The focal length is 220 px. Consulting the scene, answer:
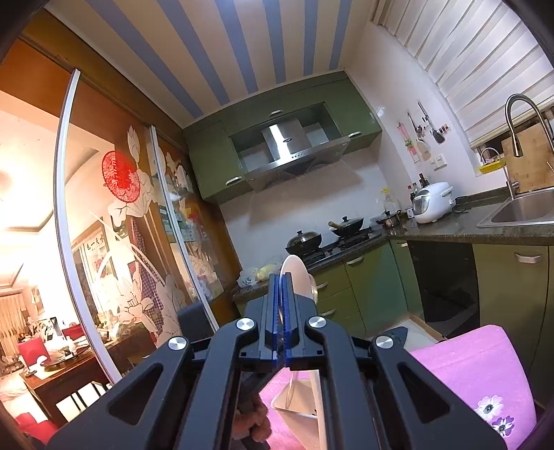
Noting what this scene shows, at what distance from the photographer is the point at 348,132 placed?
5.592 ft

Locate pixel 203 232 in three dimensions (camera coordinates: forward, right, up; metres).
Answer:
(1.690, -0.599, -0.060)

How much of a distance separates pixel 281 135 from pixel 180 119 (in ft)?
3.18

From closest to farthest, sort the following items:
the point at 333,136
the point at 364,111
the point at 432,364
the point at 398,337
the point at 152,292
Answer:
the point at 432,364 → the point at 152,292 → the point at 398,337 → the point at 364,111 → the point at 333,136

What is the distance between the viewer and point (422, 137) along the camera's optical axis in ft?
4.25

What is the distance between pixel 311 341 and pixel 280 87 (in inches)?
85.91

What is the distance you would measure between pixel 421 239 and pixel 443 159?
2.316ft

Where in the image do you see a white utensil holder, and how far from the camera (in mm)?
[302, 400], 229 mm

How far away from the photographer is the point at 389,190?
200.0cm

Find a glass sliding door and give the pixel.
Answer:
(138, 243)

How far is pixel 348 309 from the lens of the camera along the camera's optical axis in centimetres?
148.4

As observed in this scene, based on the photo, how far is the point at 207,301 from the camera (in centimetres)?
119.3

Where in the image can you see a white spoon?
(295,274)

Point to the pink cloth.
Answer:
(467, 369)

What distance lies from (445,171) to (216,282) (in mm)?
1918

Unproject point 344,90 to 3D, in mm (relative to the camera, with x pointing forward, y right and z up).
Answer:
(1728, 652, 1310)

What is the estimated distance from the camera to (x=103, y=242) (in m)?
0.59

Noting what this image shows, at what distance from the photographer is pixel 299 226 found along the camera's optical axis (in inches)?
81.98

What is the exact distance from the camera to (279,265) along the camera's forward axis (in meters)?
1.84

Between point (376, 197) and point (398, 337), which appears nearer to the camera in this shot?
point (398, 337)

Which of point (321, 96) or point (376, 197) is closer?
point (321, 96)
